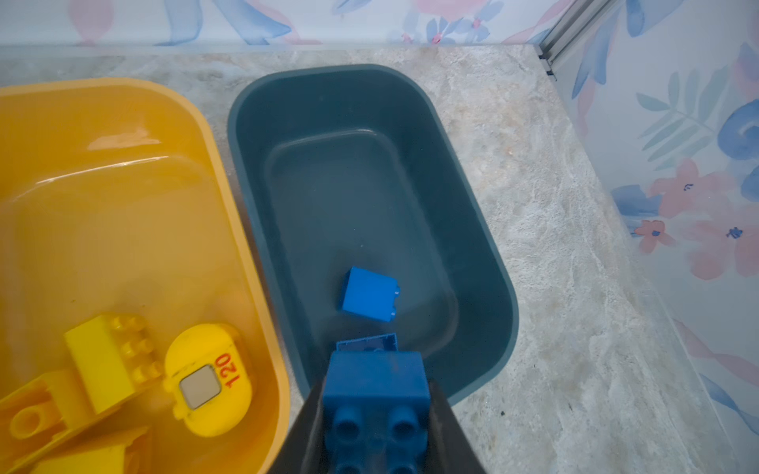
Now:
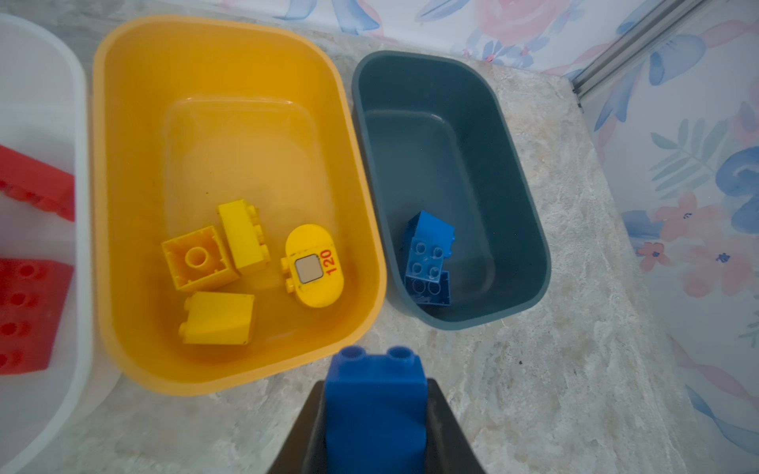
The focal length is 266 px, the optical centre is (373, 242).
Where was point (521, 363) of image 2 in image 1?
[503, 413]
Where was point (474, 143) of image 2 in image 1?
[417, 158]
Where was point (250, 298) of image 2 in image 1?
[120, 449]
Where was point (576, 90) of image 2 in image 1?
[545, 55]
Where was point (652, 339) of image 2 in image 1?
[659, 341]
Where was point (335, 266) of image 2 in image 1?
[237, 372]
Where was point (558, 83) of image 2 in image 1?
[521, 52]
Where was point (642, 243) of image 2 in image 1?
[639, 222]
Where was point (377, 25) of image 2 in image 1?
[288, 28]
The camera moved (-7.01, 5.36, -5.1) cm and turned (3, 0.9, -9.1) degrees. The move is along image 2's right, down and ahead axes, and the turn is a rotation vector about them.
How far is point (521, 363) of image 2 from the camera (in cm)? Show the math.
Match in image 1: (503, 413)
Lens distortion: small, but non-square pixels can throw off triangulation
Depth ≈ 28.8 cm
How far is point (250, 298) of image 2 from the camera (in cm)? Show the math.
Match in image 1: (120, 449)
Lens distortion: small, but non-square pixels can throw off triangulation
Depth ≈ 19.0 cm
